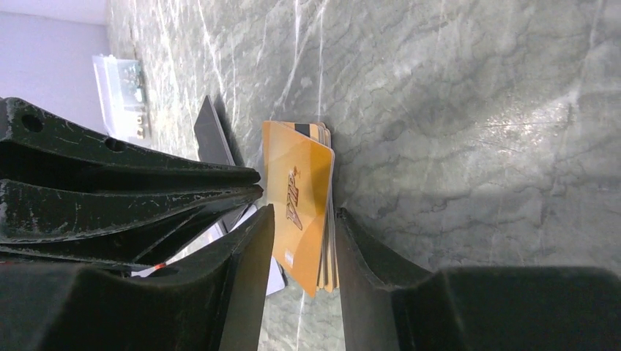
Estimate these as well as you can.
| the point at (467, 322) or the point at (264, 314) in front | the point at (467, 322) |
| the point at (186, 196) depth from viewpoint | 16.4 cm |
| nearer the camera, the point at (348, 199) or the point at (416, 167) | the point at (416, 167) |
